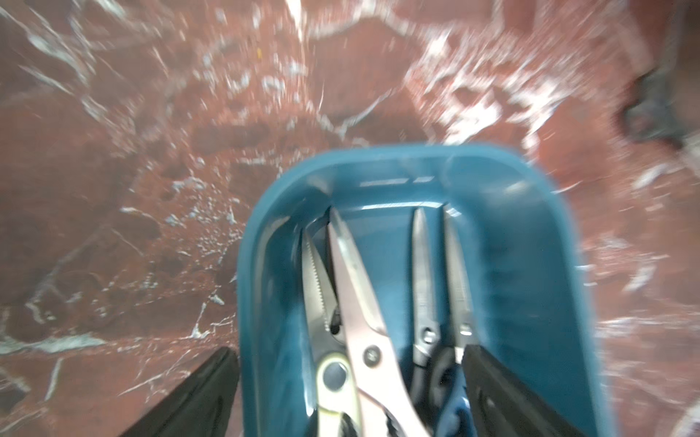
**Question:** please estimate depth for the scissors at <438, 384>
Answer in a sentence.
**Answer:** From the viewpoint of this photo, the scissors at <438, 384> are 15.4 centimeters away.

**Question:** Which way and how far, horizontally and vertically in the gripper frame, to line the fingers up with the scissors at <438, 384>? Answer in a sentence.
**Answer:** To line the gripper up with the scissors at <438, 384> in its own frame, it should move 5.6 centimeters to the right and 7.0 centimeters down.

